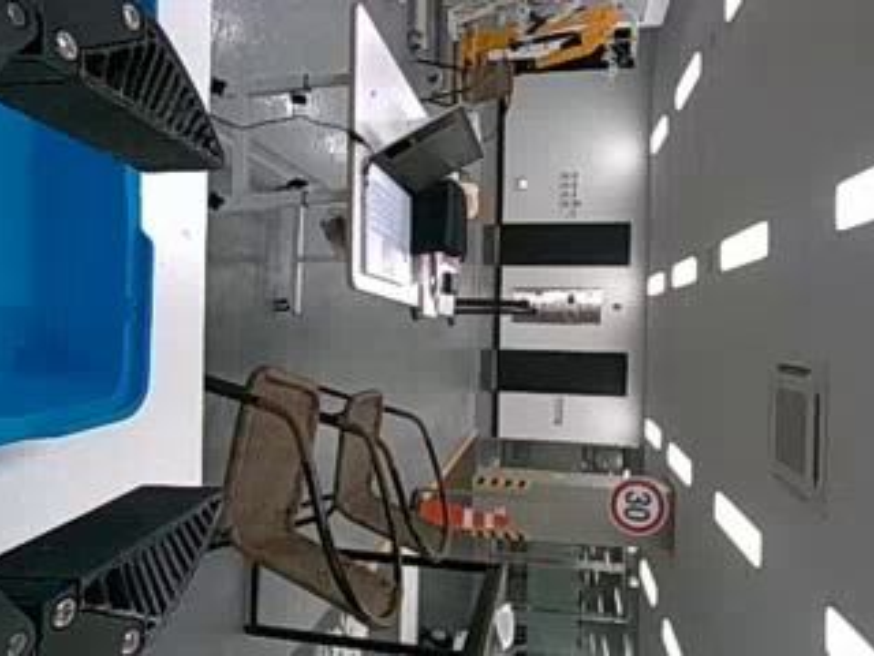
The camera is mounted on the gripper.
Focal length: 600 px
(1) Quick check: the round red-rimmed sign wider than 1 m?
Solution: No.
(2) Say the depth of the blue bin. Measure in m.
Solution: About 0.39 m.
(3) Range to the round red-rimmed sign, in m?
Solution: About 4.68 m.
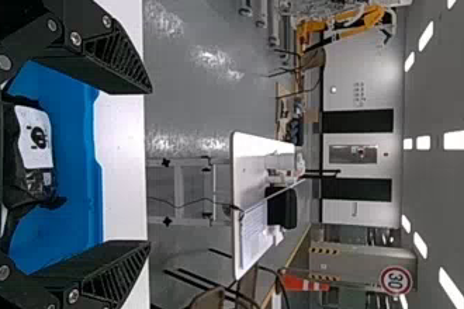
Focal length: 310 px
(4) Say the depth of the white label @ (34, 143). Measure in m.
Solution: About 0.32 m.
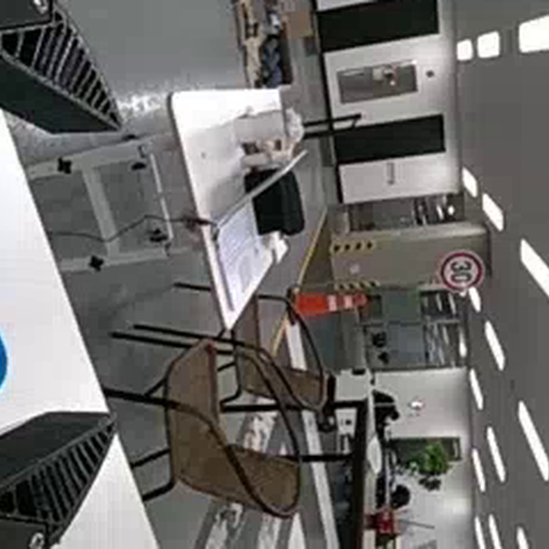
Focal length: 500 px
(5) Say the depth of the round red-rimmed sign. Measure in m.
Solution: About 5.02 m.
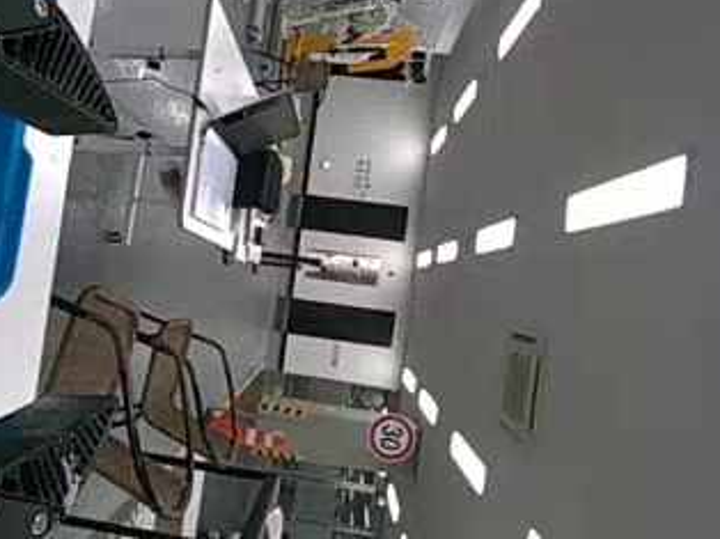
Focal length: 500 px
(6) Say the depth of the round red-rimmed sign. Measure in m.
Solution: About 4.79 m.
